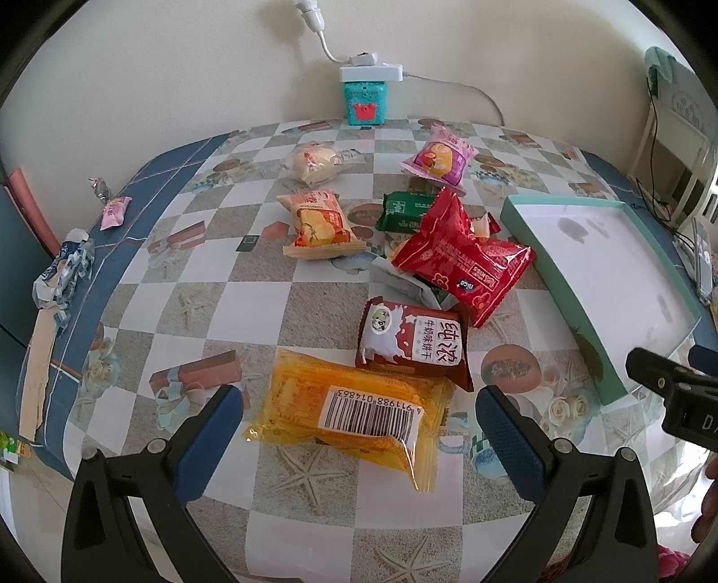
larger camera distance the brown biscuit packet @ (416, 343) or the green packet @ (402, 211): the green packet
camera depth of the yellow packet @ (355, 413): 12.8 centimeters
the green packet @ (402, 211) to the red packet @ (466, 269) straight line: 10.2 centimeters
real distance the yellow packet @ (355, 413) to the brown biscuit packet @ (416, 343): 6.3 centimeters
